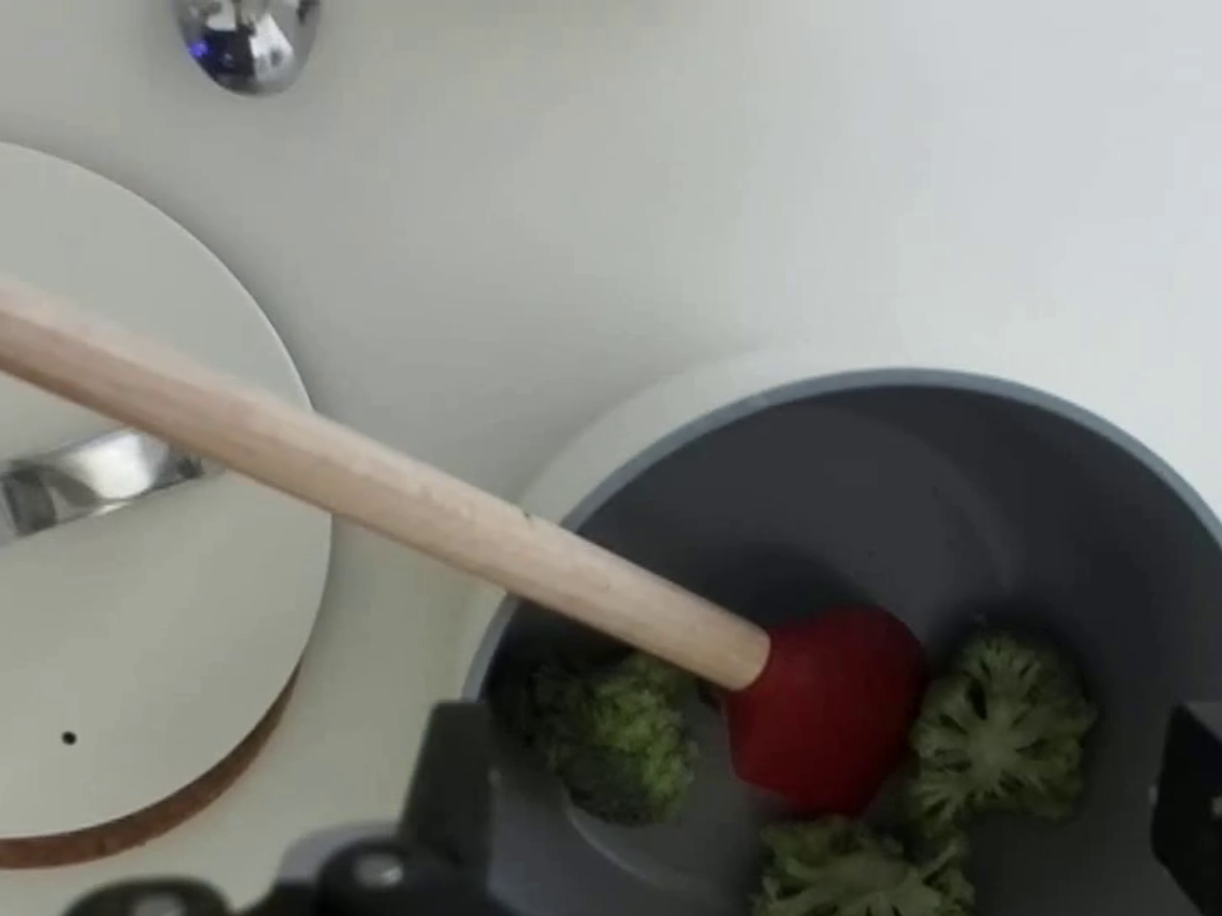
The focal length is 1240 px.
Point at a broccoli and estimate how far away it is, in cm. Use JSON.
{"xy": [861, 906], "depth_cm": 38.4}
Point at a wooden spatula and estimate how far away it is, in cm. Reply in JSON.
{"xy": [817, 678], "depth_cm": 33.7}
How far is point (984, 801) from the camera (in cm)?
39.0
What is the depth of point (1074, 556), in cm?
36.3
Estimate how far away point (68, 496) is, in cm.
34.4
